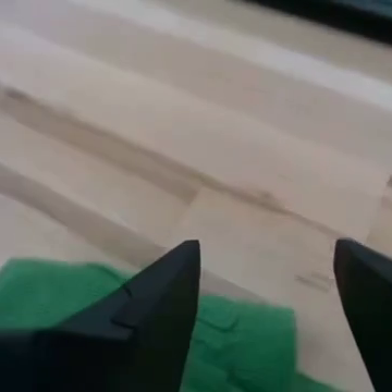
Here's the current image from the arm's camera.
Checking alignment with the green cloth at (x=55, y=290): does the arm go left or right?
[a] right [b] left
[b] left
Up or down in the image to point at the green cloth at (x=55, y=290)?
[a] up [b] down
[b] down
